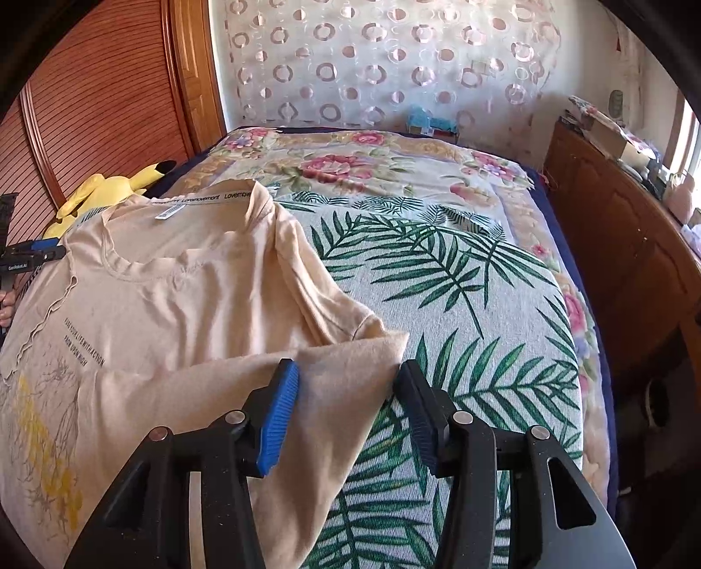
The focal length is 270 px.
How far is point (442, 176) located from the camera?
0.817m

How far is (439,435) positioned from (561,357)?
12.2 centimetres

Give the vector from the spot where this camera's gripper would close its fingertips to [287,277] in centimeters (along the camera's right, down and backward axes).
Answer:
(-3.6, -4.9, -2.3)

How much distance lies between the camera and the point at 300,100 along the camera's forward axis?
1.492 metres

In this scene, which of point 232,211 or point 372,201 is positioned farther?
point 372,201

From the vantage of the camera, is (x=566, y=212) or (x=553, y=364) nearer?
(x=553, y=364)

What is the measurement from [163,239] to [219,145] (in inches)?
44.36

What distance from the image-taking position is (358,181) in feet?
2.511

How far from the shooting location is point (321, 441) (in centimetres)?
10.5

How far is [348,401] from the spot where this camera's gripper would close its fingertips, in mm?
17

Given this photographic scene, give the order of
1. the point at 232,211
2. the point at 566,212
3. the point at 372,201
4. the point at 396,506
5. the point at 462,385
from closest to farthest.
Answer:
the point at 396,506 → the point at 462,385 → the point at 232,211 → the point at 372,201 → the point at 566,212

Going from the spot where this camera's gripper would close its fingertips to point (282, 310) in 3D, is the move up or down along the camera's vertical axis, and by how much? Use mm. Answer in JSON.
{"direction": "up", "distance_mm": 30}

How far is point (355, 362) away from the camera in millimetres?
123

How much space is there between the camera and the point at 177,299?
16.0cm

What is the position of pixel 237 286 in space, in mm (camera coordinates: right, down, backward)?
(-68, -8, -158)

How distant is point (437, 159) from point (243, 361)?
103.5 centimetres

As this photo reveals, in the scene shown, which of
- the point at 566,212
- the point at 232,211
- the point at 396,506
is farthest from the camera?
the point at 566,212

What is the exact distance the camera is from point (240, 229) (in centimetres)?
19.3

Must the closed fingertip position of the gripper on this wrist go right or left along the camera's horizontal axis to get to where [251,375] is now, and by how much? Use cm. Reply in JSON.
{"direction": "left", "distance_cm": 4.7}

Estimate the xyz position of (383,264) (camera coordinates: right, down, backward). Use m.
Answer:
(0.023, -0.022, -0.176)

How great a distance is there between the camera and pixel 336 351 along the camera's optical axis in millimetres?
127

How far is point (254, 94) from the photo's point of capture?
148.0 cm

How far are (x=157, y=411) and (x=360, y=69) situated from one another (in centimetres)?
189.9

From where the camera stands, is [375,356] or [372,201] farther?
[372,201]

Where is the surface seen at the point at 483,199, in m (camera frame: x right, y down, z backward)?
(0.424, -0.310, -0.732)

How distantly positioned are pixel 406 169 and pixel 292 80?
131.2 centimetres

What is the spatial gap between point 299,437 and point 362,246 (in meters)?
0.130
